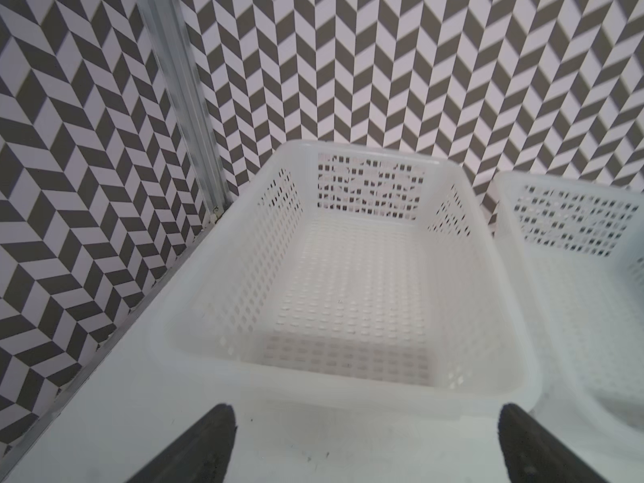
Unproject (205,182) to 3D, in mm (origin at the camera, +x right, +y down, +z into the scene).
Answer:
(-195, -91, 508)

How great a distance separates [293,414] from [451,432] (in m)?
0.147

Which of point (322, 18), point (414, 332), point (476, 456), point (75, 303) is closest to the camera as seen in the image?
point (476, 456)

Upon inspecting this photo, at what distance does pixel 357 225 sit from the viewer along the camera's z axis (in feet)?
1.476

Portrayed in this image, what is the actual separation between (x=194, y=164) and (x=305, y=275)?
27.7 centimetres

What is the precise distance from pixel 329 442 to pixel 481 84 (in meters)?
0.456

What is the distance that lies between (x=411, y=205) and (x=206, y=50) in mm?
359

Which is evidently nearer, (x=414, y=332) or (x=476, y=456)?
(x=476, y=456)

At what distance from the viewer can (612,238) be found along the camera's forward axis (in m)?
0.364

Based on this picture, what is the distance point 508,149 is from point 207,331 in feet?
1.518

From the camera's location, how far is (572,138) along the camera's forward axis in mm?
359

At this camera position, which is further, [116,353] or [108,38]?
[108,38]

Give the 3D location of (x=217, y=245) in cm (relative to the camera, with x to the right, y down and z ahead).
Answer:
(-9.1, 0.5, 25.9)

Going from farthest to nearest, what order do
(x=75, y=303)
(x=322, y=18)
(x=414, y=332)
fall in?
1. (x=322, y=18)
2. (x=75, y=303)
3. (x=414, y=332)

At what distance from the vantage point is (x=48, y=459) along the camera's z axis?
0.790 feet

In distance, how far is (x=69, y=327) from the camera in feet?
1.096

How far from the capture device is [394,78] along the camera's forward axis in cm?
39.9

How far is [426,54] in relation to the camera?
0.373 meters

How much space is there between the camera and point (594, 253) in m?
0.379

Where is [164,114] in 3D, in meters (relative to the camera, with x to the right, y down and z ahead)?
(-0.214, -0.163, 0.428)

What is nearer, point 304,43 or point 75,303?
point 75,303

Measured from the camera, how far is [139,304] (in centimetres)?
41.1

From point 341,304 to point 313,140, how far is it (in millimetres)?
241
